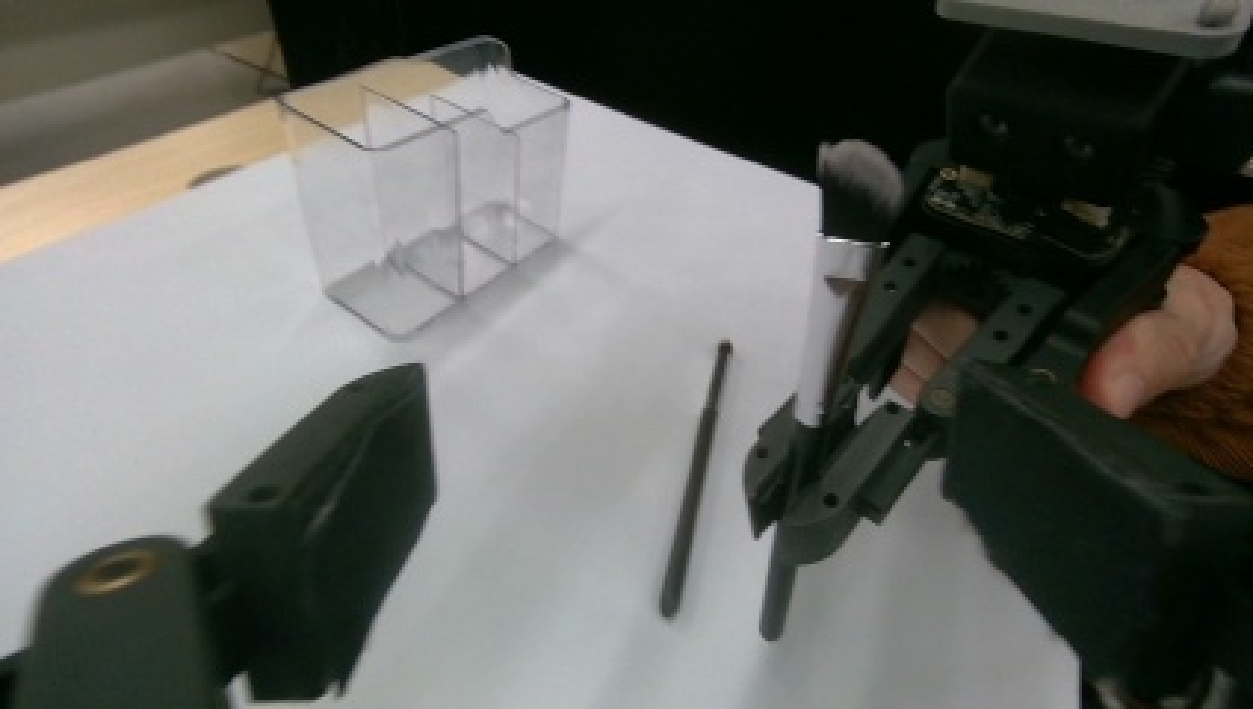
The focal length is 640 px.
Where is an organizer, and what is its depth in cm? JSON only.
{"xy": [429, 134], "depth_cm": 25.8}
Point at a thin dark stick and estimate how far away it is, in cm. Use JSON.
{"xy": [684, 530], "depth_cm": 25.3}
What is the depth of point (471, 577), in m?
0.232
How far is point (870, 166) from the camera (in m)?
0.094
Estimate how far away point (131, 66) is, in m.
1.260
